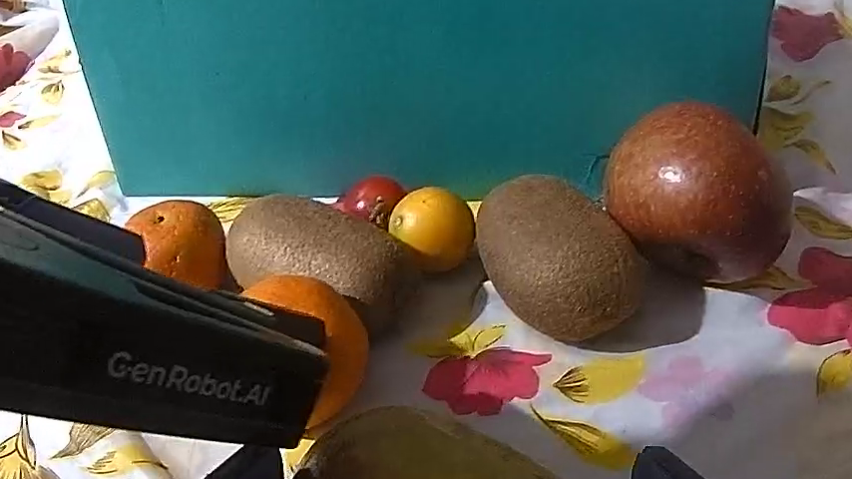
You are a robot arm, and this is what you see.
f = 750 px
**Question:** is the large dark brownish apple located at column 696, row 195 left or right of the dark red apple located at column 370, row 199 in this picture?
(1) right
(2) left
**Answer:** 1

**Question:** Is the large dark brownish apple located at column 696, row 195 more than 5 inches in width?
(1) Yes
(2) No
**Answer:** 2

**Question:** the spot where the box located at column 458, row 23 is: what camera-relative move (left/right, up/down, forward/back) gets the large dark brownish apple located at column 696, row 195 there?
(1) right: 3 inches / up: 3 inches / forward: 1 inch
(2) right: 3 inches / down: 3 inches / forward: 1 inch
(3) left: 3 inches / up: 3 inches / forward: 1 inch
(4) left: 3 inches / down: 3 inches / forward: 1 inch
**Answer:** 3

